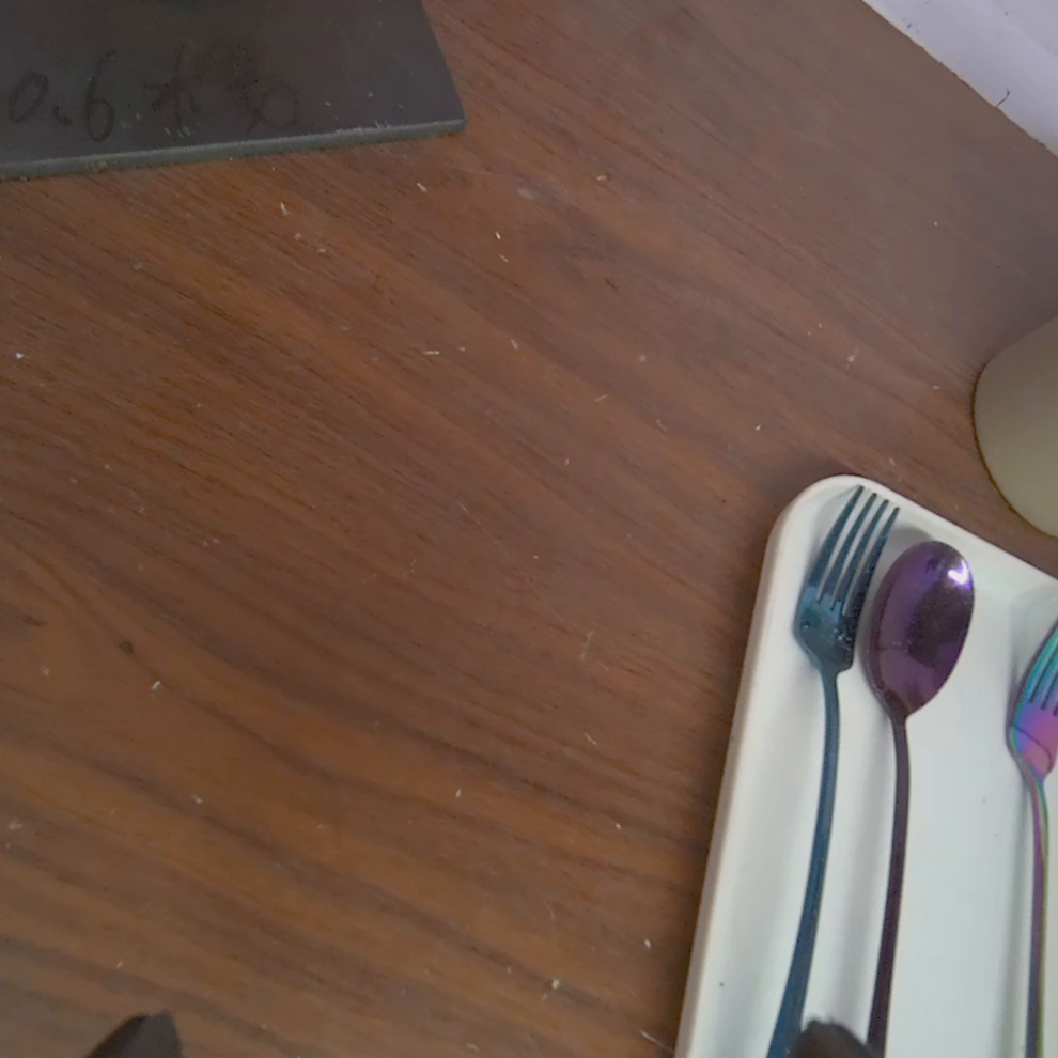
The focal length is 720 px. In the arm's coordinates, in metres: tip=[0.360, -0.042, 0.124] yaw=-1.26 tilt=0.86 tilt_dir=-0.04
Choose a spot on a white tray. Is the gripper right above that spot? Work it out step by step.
White tray: pixel (955, 932)
Spot straight below the gripper: (331, 946)
Error right in the image: about 0.216 m
Error up in the image: about -0.002 m
Image right, in the arm's axes = (cos(yaw), sin(yaw)) = (cos(-1.26), sin(-1.26)) = (0.306, -0.952)
Image up, in the arm's axes = (-sin(yaw), cos(yaw)) = (0.952, 0.306)
Move = error right * image right + error up * image up = 0.216 * (0.306, -0.952) + (-0.002) * (0.952, 0.306) = (0.064, -0.206) m
Target = tip + move = (0.360, -0.042) + (0.064, -0.206) = (0.424, -0.248) m
Length of the move = sqrt(0.064^2 + (-0.206)^2) = 0.216 m
Lined up (within 0.02 m)? 0.216 >= 0.02, so no
